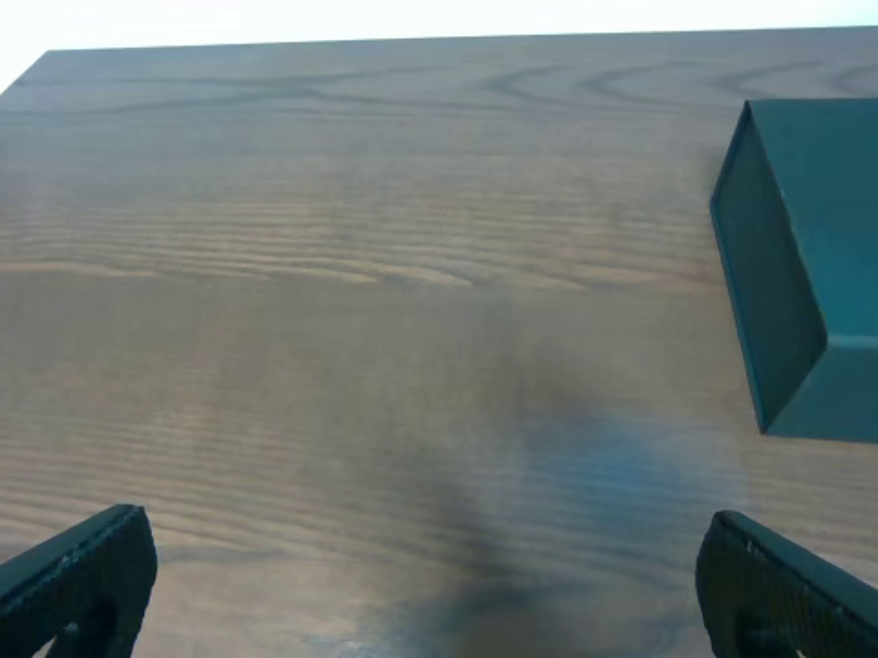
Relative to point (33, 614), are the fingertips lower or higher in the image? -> Higher.
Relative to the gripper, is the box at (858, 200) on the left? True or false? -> False.
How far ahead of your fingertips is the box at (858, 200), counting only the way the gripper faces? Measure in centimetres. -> Approximately 21.7cm.
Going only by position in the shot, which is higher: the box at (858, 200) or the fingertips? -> The box at (858, 200).
